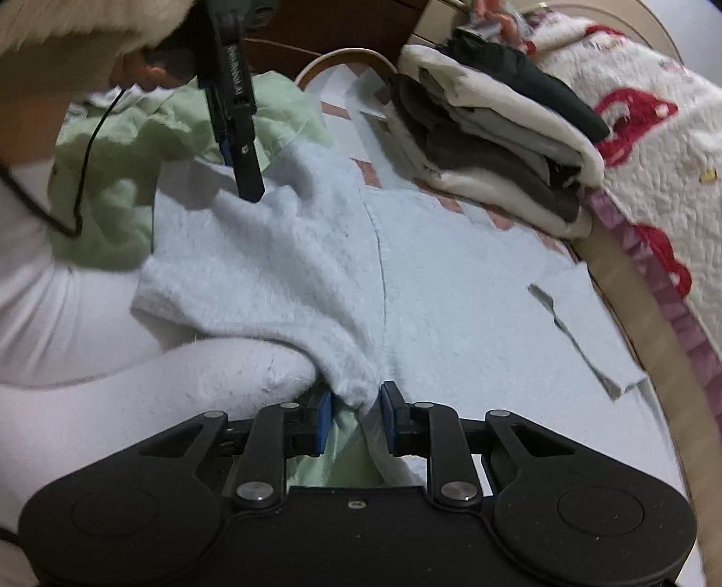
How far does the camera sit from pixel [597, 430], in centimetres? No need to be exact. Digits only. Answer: 28
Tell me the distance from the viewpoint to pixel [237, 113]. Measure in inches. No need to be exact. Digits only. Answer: 7
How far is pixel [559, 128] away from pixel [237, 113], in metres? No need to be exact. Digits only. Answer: 0.46
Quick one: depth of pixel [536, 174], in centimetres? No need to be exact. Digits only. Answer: 49
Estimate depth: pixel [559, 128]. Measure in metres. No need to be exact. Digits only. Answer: 0.42
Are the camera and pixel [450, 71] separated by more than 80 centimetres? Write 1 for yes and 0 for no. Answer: 0
